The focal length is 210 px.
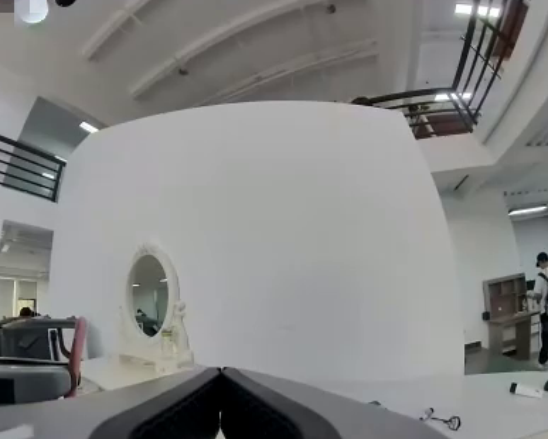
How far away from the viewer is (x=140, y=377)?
0.790m

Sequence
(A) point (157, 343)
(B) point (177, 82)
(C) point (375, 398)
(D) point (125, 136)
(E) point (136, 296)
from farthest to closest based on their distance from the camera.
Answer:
(B) point (177, 82) > (D) point (125, 136) > (E) point (136, 296) > (A) point (157, 343) > (C) point (375, 398)

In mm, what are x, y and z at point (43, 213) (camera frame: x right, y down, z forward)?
(-3208, -306, 2025)

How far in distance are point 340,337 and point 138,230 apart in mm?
1518

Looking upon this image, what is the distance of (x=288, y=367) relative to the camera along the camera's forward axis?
0.849 m

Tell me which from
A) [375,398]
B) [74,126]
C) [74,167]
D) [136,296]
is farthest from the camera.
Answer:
[74,126]

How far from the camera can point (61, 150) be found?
10.904ft

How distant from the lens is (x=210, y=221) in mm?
1241

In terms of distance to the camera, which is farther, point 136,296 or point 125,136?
point 125,136

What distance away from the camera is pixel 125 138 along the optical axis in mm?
1931

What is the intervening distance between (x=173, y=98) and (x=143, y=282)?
18.238ft

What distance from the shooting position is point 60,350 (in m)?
0.850

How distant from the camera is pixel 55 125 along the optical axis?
10.050ft

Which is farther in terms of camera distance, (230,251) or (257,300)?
(230,251)

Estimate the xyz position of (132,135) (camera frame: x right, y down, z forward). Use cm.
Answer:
(-137.1, -93.2, 188.7)

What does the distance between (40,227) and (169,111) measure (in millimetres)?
4643

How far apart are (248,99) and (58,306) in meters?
6.104

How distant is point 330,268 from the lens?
96.8 cm

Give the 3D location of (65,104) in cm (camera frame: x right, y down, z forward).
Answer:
(-395.2, -268.1, 301.5)

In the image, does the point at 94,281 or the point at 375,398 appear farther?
the point at 94,281

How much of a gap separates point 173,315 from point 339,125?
1.434 metres

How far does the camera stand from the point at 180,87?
486.8 centimetres

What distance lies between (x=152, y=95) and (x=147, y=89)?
0.196m
